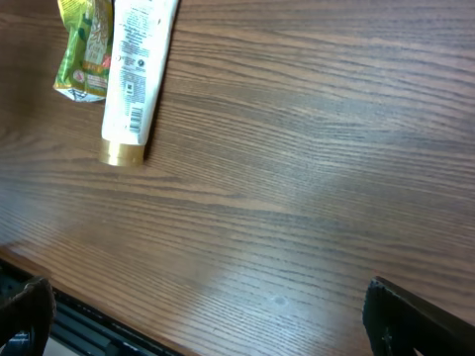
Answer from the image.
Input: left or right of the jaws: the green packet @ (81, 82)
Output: left
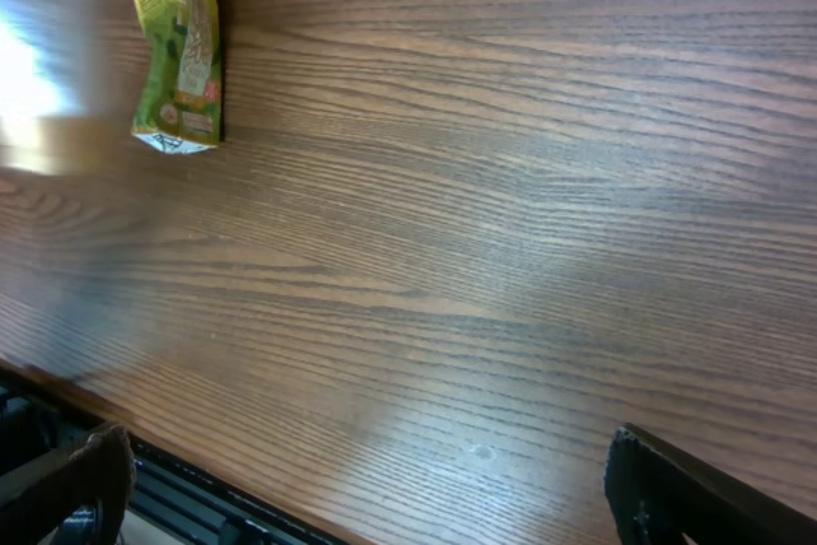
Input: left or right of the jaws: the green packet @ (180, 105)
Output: left
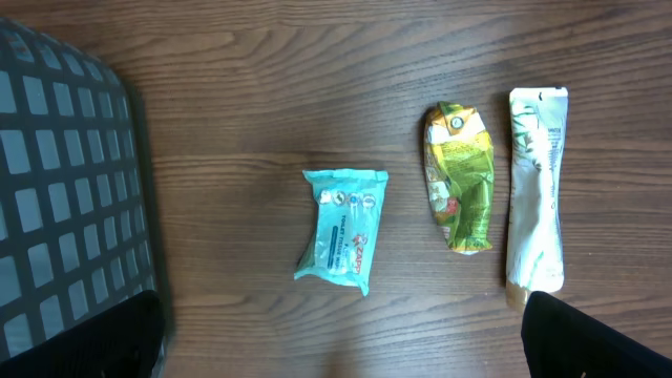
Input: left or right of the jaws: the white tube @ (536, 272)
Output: right
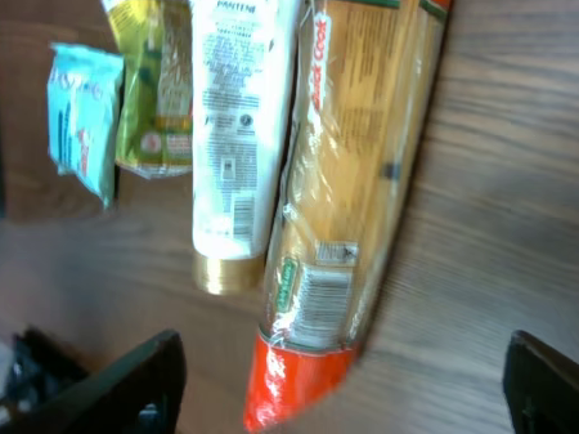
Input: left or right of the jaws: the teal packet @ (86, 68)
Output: left
